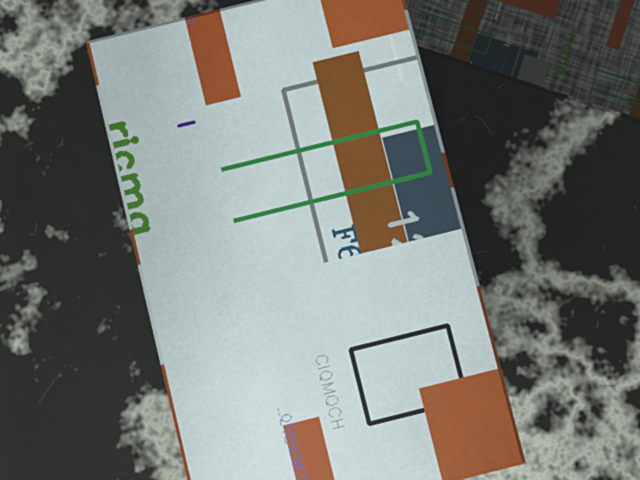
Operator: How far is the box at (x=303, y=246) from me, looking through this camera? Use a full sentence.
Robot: The box at (x=303, y=246) lies at roughly 17.1 centimeters from the camera.
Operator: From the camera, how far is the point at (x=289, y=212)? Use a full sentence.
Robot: The point at (x=289, y=212) lies at roughly 17.2 centimeters from the camera.
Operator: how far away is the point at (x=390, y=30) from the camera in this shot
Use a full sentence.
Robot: The point at (x=390, y=30) appears at a camera distance of 17.5 centimeters.
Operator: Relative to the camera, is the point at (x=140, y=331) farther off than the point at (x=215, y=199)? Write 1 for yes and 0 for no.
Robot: 1
